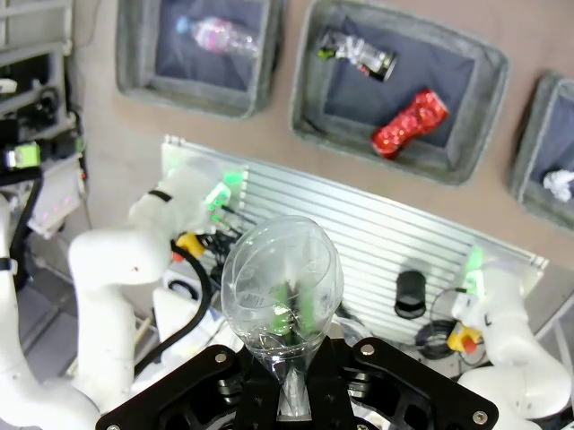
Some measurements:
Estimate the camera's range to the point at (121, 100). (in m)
approx. 0.627 m
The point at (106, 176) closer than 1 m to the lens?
nope
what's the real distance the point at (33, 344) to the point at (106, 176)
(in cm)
approx. 257.4 cm
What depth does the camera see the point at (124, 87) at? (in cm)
approx. 52.8 cm
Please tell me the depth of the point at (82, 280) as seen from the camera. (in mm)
approx. 521 mm
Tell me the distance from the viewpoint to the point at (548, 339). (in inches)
approx. 62.3 in
